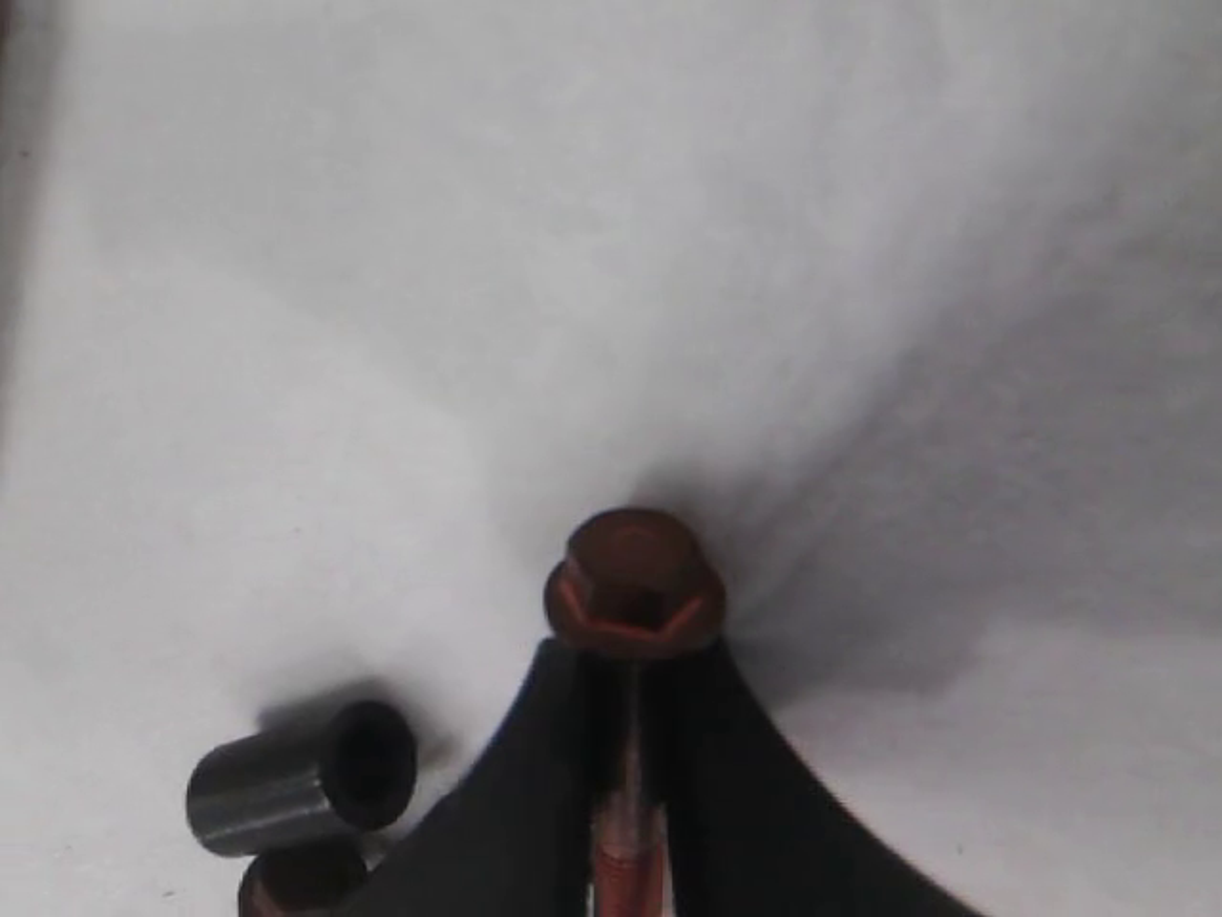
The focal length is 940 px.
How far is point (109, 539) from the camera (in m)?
0.148
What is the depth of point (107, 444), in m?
0.139
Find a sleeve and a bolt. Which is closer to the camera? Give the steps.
Sleeve: pixel (302, 776), depth: about 12.6 cm
Bolt: pixel (636, 581), depth: about 9.7 cm
Comparison: 9.7 < 12.6
Answer: bolt
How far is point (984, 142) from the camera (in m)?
0.083
